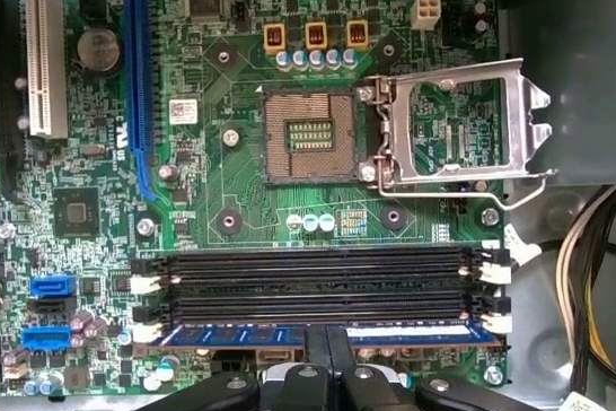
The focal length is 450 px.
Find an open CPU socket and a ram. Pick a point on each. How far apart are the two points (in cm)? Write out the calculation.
Open CPU socket: pixel (310, 136), depth ≈ 20.1 cm
Ram: pixel (271, 334), depth ≈ 18.4 cm
Difference across the image ≈ 8.6 cm
Depth difference = 20.1 − 18.4 = 1.7 cm
Total distance = √(difference across the image² + depth difference²) = √(8.6² + 1.7²) = 8.8 cm
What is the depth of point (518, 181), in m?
0.205
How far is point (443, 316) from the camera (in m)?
0.196
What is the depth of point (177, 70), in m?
0.204
